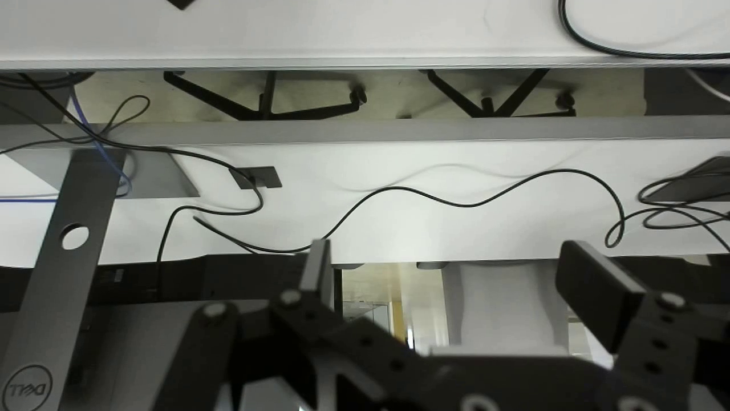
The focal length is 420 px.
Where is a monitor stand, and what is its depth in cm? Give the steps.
Position in the image: (63, 285)
Endpoints: (30, 273), (90, 289)
Span in pixels = √((90 − 30)² + (289 − 273)²) = 62 px
Actual span ≈ 8.4 cm
Distance from the camera = focal length × actual span / span in pixels = 420 × 8.4 / 62 = 56.9 cm
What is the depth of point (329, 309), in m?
0.112
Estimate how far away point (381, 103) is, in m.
1.785
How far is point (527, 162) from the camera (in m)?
0.698
